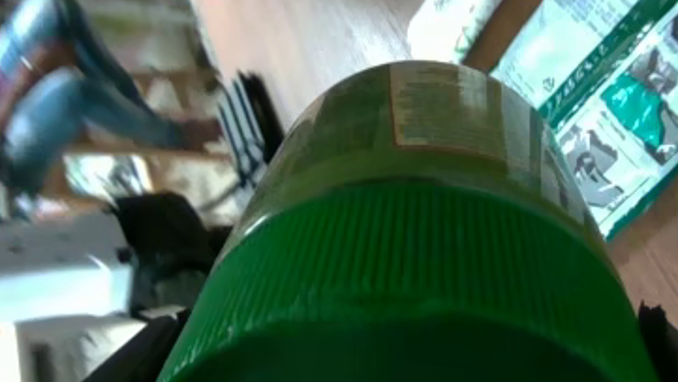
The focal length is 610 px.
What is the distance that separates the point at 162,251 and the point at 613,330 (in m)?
0.417

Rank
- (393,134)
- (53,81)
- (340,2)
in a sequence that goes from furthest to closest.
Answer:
(53,81) → (340,2) → (393,134)

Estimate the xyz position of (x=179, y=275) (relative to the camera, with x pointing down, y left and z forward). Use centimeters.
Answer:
(6.2, 11.8, 47.7)

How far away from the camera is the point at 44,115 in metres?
1.660

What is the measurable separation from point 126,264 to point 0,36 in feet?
5.980

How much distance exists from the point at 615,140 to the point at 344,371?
0.279m

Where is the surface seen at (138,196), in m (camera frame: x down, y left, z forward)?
(0.003, 0.154, 0.493)

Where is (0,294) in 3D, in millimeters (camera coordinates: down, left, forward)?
(66, 218, 425)

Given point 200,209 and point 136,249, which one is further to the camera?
point 200,209

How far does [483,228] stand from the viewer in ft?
0.257

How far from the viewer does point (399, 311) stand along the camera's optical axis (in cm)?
6.9

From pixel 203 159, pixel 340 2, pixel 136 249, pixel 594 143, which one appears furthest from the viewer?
pixel 203 159

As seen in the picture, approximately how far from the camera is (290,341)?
0.072 meters

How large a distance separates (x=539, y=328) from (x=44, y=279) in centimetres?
42.6

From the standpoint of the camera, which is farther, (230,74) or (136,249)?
(230,74)

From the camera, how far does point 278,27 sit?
61.1 cm

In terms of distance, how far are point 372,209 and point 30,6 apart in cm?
211.2

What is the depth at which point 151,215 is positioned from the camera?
479 mm

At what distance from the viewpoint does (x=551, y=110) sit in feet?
1.115

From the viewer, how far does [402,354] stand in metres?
0.071

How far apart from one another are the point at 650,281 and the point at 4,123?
5.828ft

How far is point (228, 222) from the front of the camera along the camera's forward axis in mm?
529

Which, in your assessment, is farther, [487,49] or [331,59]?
[331,59]
